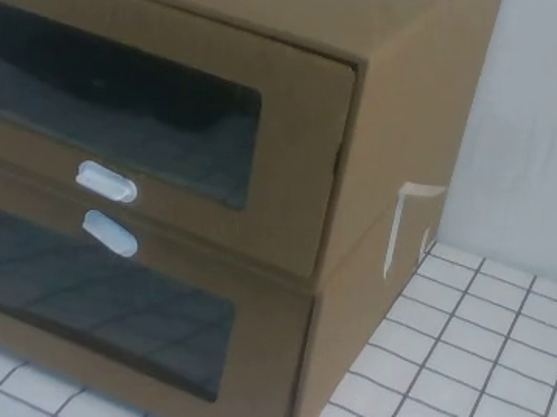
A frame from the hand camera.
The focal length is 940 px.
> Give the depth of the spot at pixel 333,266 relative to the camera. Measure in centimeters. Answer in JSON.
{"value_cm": 54.0}
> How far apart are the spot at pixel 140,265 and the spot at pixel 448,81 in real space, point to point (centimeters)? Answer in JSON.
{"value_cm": 25.9}
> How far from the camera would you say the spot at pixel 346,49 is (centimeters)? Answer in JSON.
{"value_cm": 47.0}
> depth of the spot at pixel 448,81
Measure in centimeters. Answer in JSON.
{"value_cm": 67.0}
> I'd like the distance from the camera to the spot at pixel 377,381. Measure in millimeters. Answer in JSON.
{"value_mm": 694}
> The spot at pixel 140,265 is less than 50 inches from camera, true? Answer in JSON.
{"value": true}
